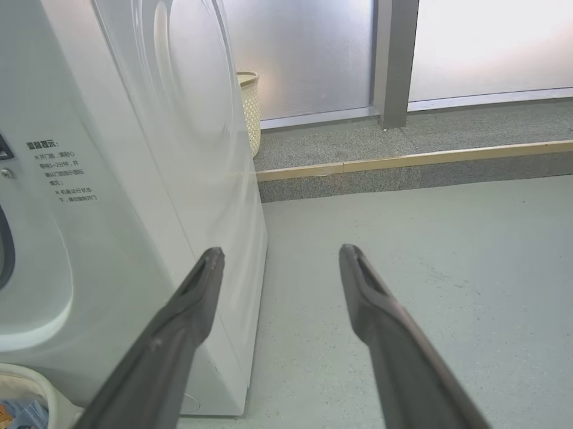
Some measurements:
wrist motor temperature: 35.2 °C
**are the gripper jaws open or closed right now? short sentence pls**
The gripper jaws are open.

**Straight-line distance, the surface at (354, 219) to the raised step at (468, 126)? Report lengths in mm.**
568 mm

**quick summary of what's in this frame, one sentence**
White laundry machines stand on the left of a pale floor, with a speckled stone ledge and frosted panels behind and cream baskets nearby.

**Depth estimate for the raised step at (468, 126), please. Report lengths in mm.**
1034 mm

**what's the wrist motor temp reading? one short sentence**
The wrist motor temperature is 35.2 °C.

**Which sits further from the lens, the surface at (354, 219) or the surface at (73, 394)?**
the surface at (354, 219)

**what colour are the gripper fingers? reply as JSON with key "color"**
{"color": "grey"}

